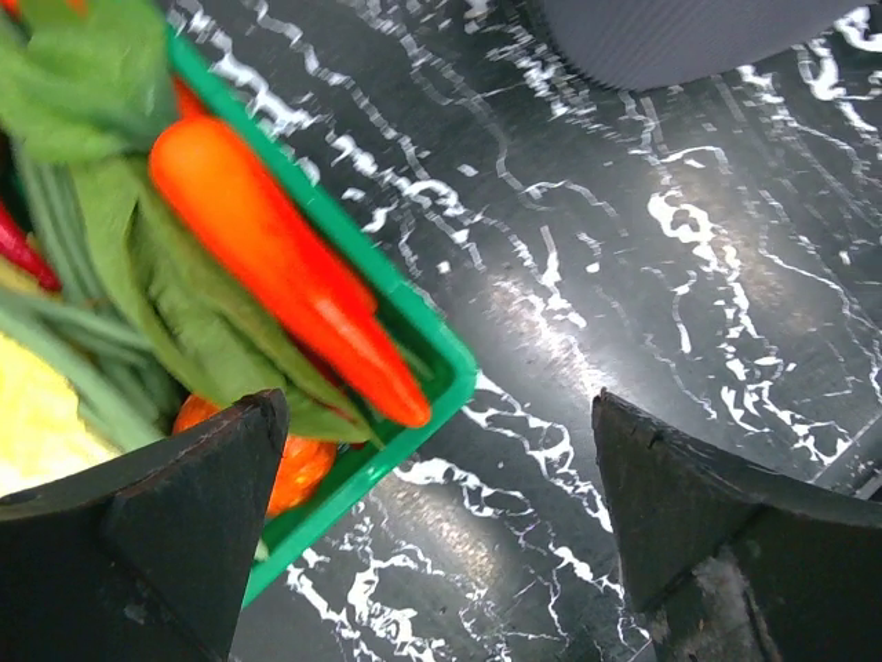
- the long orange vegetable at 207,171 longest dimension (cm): 17.3
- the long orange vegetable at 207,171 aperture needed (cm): 4.0
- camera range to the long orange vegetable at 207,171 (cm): 23.4
